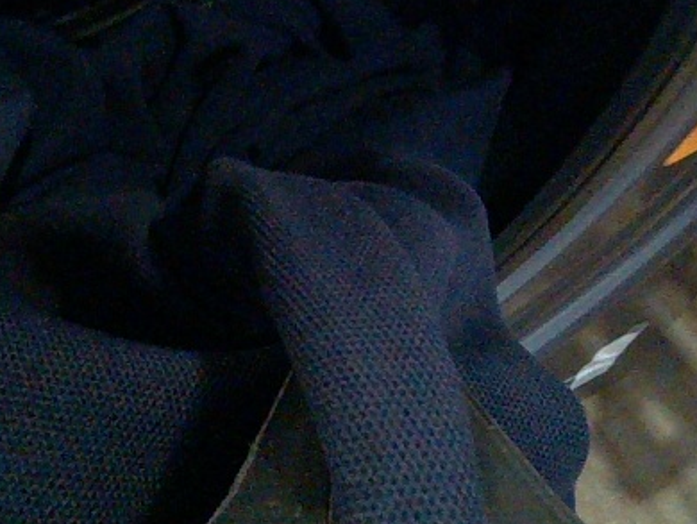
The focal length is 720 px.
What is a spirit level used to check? Whether a surface is level
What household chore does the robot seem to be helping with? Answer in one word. Laundry
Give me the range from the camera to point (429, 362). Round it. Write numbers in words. Seven centimetres.
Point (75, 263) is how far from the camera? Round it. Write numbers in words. Eleven centimetres.
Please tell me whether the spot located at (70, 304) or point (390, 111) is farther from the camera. Point (390, 111).
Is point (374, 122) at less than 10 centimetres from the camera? No.
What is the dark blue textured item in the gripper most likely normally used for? Wearing as clothing
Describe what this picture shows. A close, dim view of dark blue textured fabric bunched up at the gripper, with more dark cloth behind it and a curved grey rim on the right.
